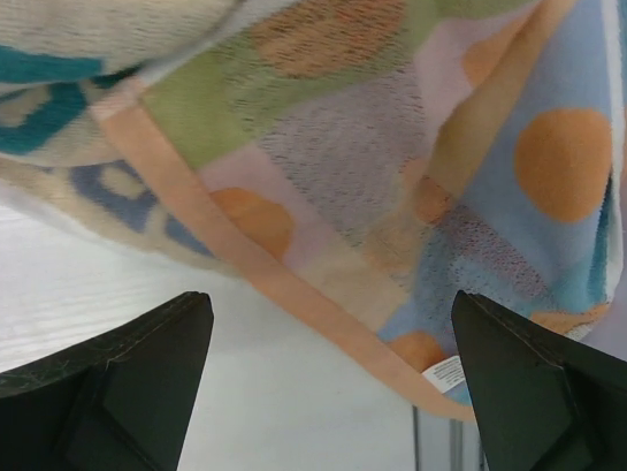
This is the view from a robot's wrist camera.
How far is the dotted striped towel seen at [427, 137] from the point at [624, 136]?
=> 3.0 inches
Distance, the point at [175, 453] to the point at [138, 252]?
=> 3.4 inches
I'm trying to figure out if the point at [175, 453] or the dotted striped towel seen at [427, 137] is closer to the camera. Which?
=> the point at [175, 453]
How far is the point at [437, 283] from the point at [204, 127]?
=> 5.4 inches
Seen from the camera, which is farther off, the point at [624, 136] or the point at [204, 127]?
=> the point at [624, 136]
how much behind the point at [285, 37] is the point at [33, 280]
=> 2.0 inches
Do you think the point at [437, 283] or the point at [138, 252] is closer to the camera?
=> the point at [138, 252]
